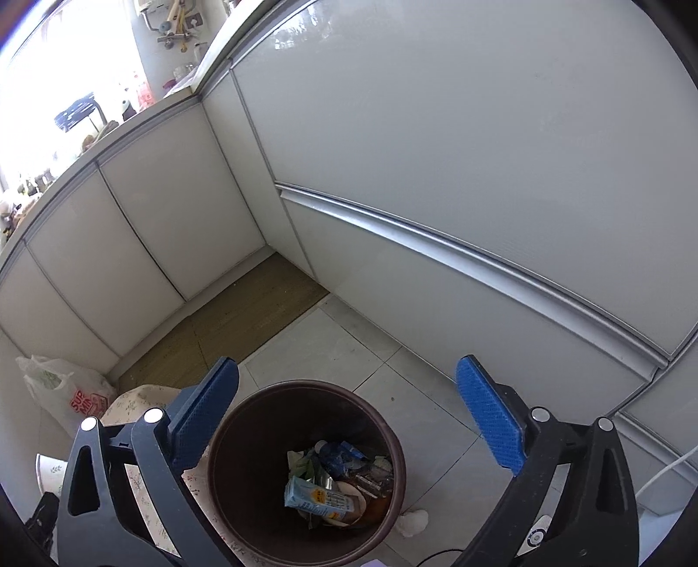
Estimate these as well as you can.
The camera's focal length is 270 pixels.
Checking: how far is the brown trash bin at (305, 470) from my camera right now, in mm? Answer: 417mm
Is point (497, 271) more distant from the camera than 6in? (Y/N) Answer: Y
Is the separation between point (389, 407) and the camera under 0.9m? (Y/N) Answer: Y
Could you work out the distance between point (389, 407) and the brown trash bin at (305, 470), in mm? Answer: 241mm
